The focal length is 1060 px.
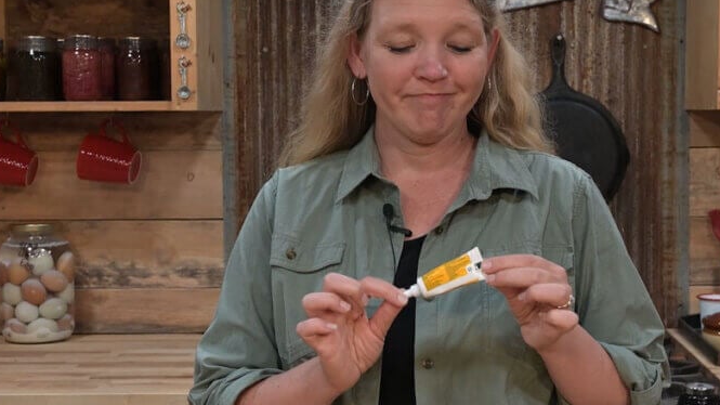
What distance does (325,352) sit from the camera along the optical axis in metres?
1.17

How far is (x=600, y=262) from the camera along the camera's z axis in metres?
1.30

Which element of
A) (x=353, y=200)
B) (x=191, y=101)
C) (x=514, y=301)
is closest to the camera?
(x=514, y=301)

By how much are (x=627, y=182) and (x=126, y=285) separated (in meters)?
1.21

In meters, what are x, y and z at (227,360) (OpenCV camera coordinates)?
(-0.16, 0.19, 1.32)

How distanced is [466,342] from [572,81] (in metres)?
1.31

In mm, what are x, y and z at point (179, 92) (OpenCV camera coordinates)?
(-370, -226, 2214)

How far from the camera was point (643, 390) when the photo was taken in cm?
124

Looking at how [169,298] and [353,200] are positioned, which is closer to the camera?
[353,200]

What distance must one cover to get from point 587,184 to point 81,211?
1535 millimetres

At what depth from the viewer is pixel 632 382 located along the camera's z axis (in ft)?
4.06

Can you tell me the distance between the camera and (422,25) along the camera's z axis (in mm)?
1248

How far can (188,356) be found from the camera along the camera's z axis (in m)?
2.27

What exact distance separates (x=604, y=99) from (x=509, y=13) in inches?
11.7

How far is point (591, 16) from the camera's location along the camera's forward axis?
242cm

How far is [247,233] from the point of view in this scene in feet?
4.54

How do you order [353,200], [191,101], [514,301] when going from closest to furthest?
[514,301] → [353,200] → [191,101]

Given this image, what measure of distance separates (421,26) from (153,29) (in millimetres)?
1361

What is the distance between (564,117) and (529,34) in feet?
0.68

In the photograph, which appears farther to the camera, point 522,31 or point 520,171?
point 522,31

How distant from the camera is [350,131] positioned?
1.44 m

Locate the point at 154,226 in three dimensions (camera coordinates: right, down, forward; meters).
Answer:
(-0.48, 0.06, 2.54)

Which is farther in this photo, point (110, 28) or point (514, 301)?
point (110, 28)
